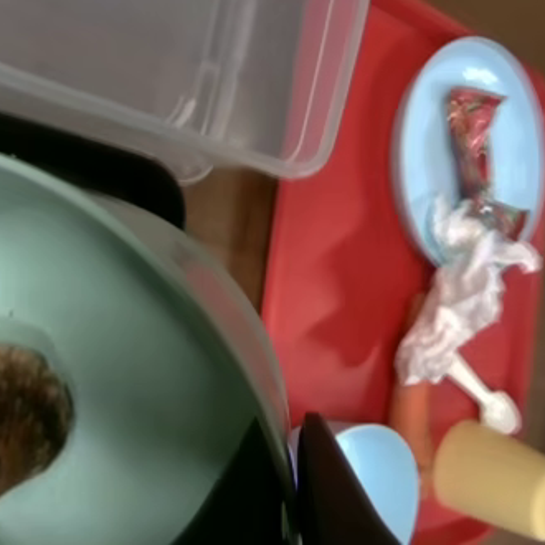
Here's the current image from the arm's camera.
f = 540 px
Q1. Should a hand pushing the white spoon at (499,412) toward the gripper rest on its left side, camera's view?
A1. No.

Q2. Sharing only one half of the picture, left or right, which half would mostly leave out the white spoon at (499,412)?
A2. Left.

